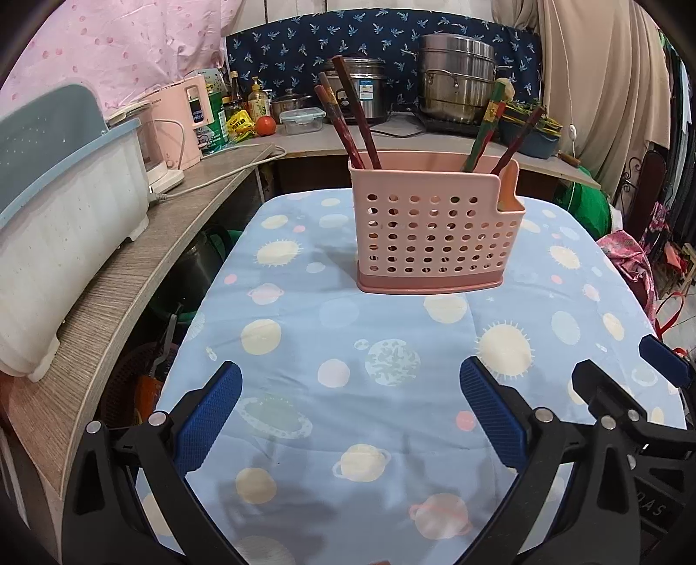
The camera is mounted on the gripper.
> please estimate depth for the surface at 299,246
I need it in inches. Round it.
15 inches.
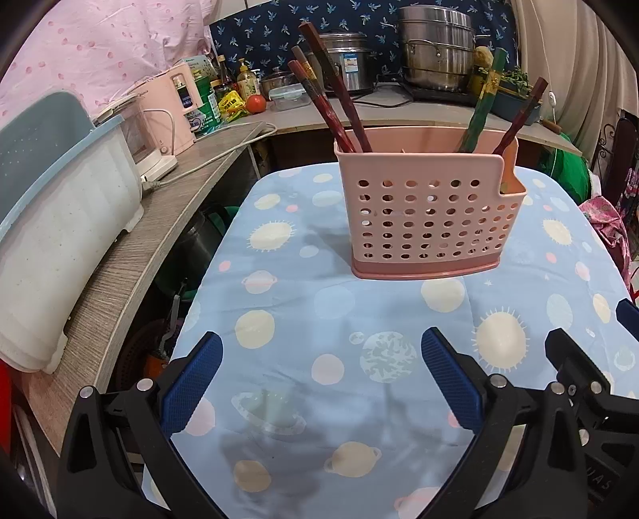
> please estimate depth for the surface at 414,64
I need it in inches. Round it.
23 inches.
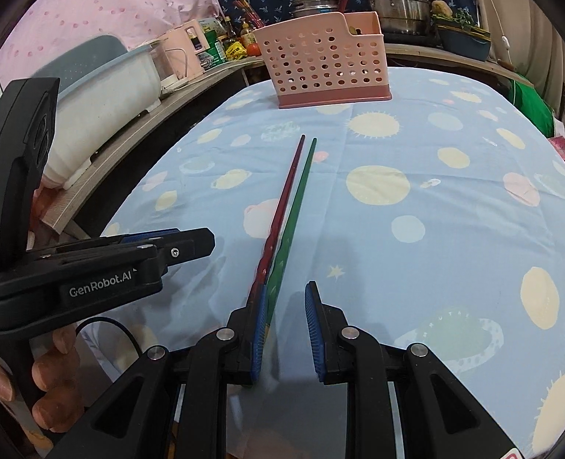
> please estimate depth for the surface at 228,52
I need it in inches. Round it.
34 inches.
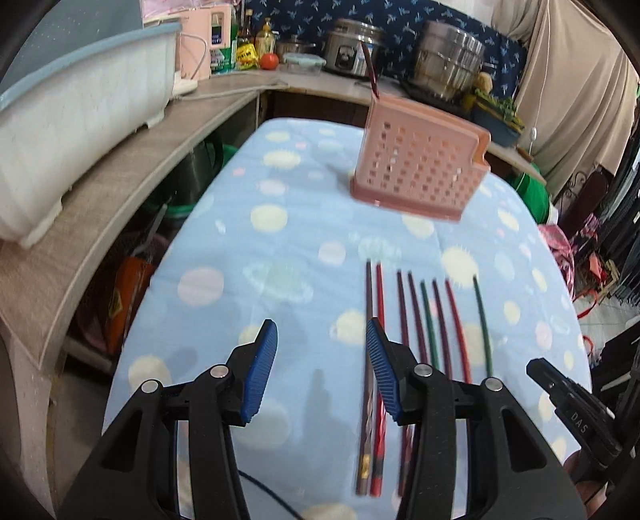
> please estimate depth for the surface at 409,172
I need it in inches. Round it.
11 inches.
